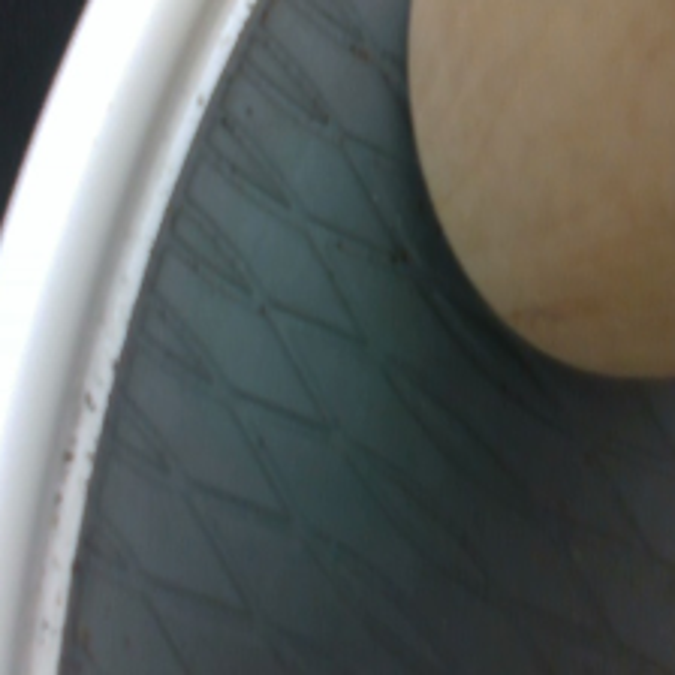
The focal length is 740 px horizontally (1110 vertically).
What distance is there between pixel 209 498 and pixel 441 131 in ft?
0.15

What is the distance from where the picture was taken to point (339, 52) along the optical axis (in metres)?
0.11

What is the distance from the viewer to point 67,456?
0.318 feet

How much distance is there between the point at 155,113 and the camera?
9.9cm

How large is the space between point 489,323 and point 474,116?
0.04 m

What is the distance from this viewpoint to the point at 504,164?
7.4cm

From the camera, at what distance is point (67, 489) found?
3.83 inches

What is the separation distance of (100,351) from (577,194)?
6.3 cm

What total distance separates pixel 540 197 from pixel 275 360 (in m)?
0.05

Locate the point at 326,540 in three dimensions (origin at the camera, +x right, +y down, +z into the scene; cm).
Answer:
(-0.3, 1.9, 10.5)

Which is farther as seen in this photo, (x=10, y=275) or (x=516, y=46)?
(x=10, y=275)

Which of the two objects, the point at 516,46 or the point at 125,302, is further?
the point at 125,302

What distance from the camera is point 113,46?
96mm

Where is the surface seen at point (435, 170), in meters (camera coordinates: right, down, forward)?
(0.011, -0.014, 0.095)

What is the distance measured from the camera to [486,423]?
0.357 ft

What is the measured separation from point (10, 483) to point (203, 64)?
0.04m

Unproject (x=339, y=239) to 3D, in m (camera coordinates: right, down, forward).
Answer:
(-0.001, -0.010, 0.107)

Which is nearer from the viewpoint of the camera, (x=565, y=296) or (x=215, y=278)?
(x=565, y=296)

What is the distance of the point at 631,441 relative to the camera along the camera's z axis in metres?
0.11

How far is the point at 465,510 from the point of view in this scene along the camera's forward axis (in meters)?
0.11
